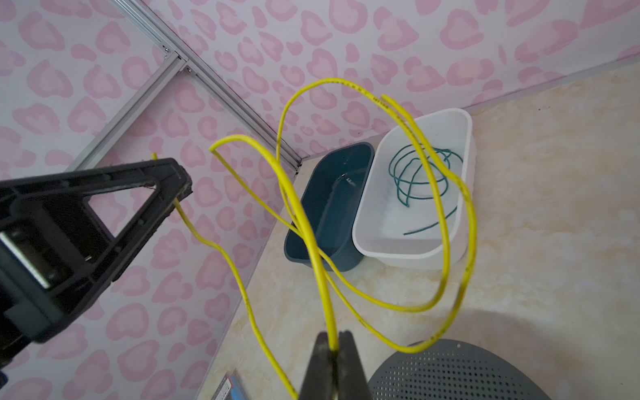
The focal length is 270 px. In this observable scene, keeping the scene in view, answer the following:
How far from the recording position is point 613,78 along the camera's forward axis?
34.3cm

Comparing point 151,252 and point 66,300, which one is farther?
point 151,252

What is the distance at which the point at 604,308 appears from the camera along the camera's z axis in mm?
246

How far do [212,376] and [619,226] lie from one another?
0.689m

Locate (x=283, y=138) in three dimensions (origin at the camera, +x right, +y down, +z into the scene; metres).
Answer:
(-0.110, -0.176, 0.831)

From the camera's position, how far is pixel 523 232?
0.324 metres

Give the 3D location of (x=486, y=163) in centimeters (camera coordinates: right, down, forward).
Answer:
(25.6, -5.2, 40.6)

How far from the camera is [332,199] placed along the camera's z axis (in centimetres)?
61.3

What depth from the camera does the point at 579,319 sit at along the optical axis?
0.834ft

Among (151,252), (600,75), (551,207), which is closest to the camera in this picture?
(551,207)

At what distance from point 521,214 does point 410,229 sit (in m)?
0.149

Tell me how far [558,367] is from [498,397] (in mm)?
83

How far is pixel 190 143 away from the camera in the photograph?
0.692 metres

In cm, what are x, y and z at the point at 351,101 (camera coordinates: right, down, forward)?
(7.5, -21.2, 61.8)

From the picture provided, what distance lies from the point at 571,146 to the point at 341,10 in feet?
1.314

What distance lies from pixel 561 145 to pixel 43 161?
840 mm

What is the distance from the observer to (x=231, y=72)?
0.685 metres

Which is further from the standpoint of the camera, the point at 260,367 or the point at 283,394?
the point at 260,367

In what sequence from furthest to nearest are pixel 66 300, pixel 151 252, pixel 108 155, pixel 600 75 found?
pixel 151 252
pixel 108 155
pixel 600 75
pixel 66 300

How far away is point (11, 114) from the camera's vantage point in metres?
0.495

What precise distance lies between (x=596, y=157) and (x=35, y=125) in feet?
2.860

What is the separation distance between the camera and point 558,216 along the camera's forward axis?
30.7cm
